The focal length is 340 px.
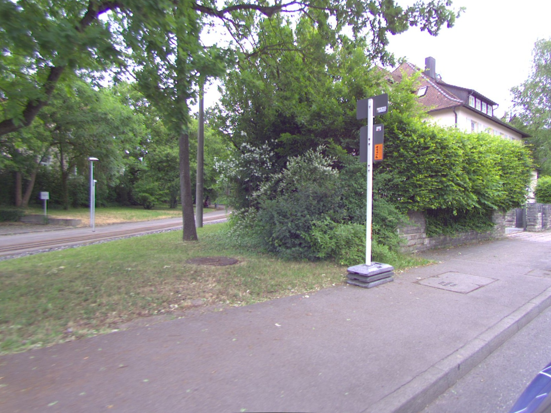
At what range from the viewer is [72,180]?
28959 millimetres

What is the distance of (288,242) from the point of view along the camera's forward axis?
7.79 meters

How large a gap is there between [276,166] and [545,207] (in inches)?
612

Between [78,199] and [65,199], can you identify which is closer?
[65,199]

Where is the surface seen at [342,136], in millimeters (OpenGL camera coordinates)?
(1948, 1965, -9894)

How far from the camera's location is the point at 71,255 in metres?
7.47

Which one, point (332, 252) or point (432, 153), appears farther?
point (432, 153)

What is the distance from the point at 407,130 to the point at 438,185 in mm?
1577

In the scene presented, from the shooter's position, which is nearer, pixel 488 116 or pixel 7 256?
pixel 7 256

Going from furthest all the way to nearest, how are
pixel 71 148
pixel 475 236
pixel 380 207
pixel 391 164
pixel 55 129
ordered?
1. pixel 71 148
2. pixel 55 129
3. pixel 475 236
4. pixel 391 164
5. pixel 380 207

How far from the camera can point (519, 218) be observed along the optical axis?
66.1 ft

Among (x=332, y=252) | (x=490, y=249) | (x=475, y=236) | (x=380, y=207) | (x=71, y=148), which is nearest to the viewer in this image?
(x=332, y=252)

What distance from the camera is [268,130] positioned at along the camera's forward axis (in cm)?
1174

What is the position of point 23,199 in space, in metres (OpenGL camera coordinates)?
(-16.84, 0.48, -22.90)

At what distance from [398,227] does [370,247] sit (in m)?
1.86

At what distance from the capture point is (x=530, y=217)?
695 inches

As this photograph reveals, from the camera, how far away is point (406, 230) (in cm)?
886

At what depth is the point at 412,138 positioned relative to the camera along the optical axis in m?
8.47

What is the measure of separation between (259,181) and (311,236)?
343 cm

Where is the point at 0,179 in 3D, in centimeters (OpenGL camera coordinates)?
(-1755, 168, -2188)

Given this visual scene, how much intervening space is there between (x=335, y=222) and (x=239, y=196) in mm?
5608

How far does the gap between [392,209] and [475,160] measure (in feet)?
11.7

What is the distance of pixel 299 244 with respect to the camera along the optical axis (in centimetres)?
789
